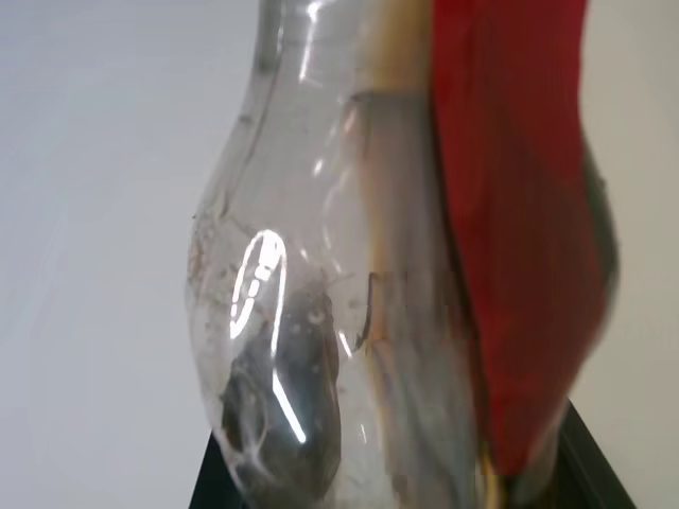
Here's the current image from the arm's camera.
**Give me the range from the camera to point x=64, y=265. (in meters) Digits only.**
0.309

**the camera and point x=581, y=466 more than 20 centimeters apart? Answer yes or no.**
No

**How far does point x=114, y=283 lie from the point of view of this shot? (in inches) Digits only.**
12.0

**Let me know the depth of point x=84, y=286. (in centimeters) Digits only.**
30.6

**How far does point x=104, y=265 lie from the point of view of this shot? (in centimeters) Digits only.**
30.6

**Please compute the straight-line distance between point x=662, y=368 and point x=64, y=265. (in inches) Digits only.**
16.9

